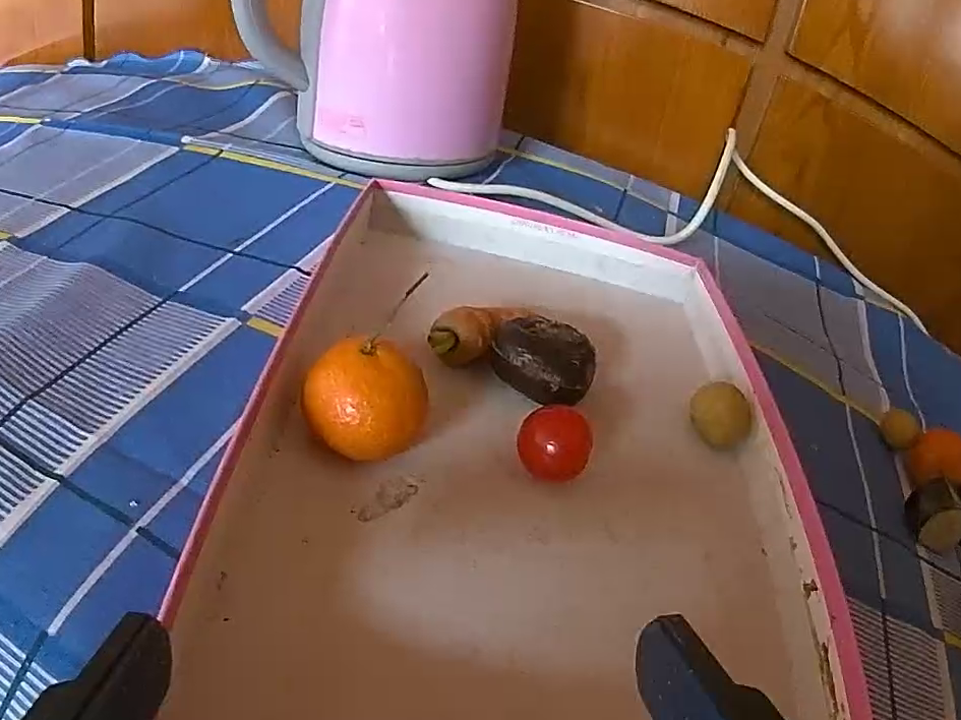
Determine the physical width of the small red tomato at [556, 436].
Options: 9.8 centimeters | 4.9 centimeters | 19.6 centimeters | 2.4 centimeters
2.4 centimeters
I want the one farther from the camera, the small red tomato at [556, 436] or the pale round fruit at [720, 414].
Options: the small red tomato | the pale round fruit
the pale round fruit
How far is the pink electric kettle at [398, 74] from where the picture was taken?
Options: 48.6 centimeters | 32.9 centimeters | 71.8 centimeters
32.9 centimeters
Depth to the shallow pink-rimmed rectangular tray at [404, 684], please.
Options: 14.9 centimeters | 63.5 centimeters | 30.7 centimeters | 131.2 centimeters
14.9 centimeters
